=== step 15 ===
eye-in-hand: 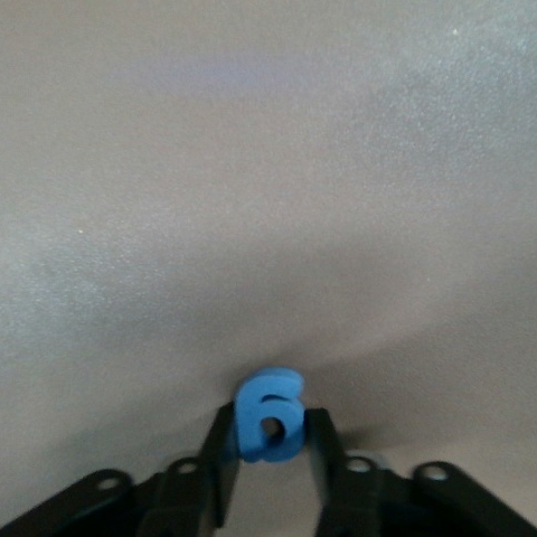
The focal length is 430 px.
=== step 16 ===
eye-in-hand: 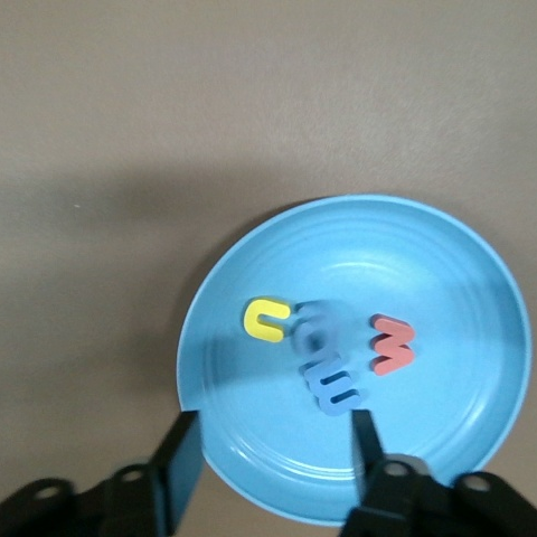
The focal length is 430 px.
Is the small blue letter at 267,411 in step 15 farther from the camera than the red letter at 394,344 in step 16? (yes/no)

no

